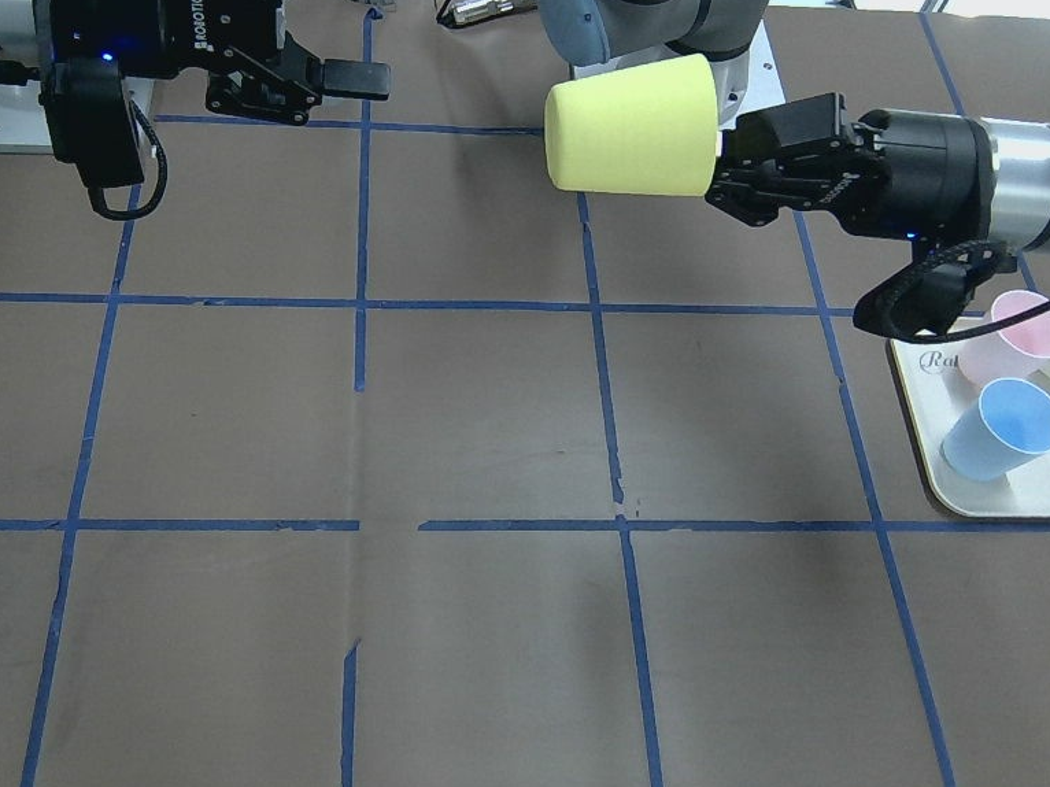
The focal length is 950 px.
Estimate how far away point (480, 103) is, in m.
1.106
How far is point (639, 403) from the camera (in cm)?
93.1
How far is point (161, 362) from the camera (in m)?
0.928
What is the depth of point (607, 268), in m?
1.003
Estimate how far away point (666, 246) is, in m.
1.029
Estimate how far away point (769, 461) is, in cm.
90.3
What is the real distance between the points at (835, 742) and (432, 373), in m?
0.472
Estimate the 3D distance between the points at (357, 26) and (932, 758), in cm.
97.3
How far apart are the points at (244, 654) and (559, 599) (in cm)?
27.2
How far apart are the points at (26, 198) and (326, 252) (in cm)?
32.8
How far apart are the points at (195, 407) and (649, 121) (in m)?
0.548
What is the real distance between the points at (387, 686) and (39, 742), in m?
0.275
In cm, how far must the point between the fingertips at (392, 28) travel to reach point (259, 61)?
7.4
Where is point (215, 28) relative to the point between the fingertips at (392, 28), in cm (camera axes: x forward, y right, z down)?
-2.7, -8.9, 1.0
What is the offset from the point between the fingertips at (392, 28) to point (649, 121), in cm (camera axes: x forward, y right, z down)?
-0.5, 13.6, 5.1
